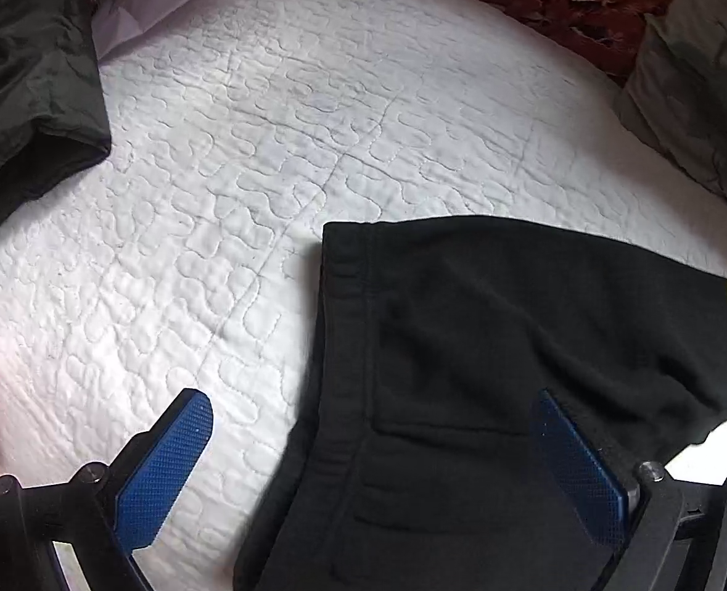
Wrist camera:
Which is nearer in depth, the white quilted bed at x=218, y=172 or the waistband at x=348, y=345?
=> The waistband
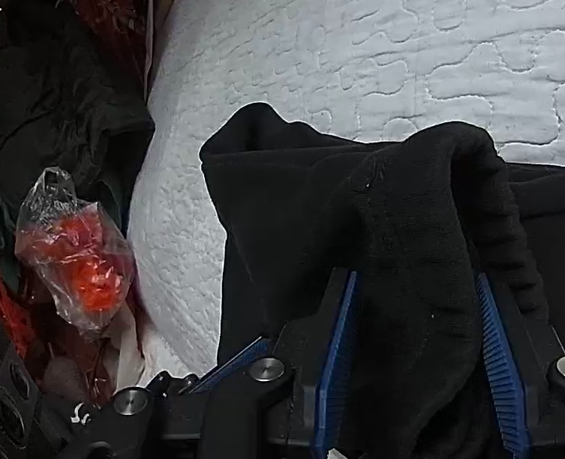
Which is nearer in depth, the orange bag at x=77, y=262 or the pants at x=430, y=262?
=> The pants
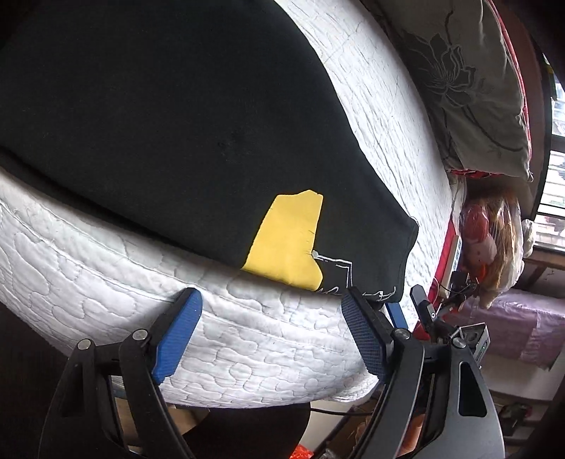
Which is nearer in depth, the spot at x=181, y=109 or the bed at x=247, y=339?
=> The spot at x=181, y=109
